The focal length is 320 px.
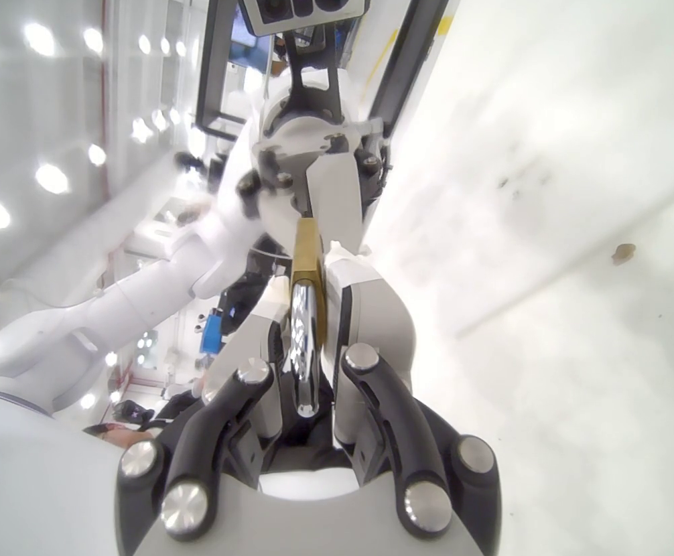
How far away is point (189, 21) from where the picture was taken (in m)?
4.21

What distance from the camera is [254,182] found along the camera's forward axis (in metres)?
0.19

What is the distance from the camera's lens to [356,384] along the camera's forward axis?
0.08 m

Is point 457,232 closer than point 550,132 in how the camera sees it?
No

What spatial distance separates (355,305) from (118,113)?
5472 mm

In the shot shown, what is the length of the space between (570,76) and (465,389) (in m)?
0.27

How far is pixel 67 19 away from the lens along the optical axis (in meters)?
3.18

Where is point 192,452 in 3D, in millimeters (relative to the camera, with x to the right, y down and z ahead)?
(-30, 37, 63)

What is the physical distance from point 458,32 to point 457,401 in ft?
1.57

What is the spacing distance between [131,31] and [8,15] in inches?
63.24

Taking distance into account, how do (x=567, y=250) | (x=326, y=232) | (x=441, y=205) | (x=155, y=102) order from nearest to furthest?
(x=326, y=232)
(x=567, y=250)
(x=441, y=205)
(x=155, y=102)

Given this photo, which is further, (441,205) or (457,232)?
(441,205)

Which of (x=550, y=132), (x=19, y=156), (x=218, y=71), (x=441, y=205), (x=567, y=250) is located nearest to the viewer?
(x=567, y=250)

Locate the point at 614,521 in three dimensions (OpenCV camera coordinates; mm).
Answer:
(150, 131, 162)

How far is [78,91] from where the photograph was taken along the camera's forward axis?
3.55 m

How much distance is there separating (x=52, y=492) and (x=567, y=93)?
0.55m

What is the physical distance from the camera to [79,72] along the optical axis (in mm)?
3502

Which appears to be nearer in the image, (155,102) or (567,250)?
(567,250)

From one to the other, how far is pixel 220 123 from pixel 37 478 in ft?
3.83

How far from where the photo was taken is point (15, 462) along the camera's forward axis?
24.5 cm

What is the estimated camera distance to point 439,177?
417 mm

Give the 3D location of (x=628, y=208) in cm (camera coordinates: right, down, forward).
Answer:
(17.7, -4.2, 19.7)

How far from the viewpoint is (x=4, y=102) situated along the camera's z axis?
2.74 metres
